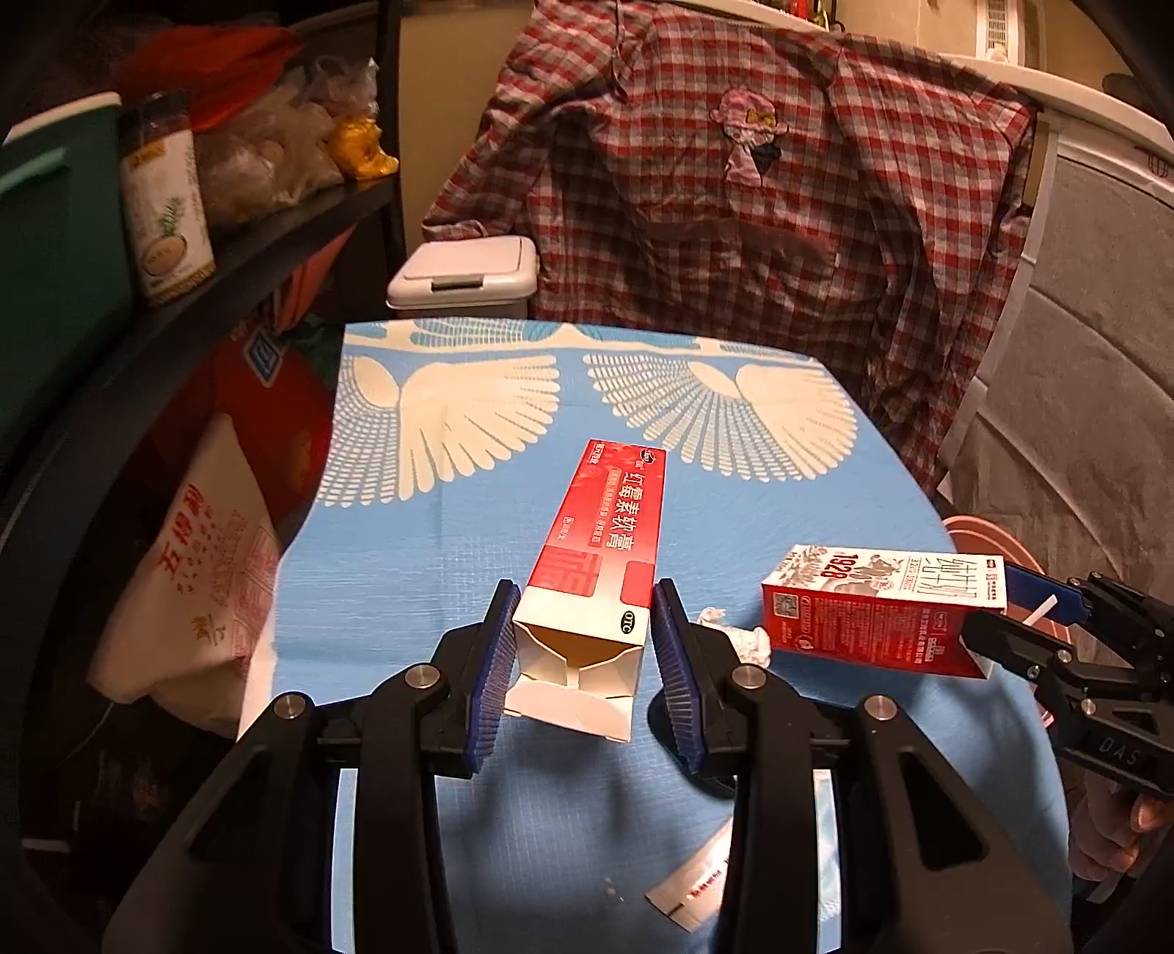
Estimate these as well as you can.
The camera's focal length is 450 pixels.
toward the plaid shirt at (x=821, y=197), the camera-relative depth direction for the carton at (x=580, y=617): farther
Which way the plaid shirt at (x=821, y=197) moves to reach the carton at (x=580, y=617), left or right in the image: left.
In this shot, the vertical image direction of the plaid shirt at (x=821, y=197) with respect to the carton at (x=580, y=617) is up.
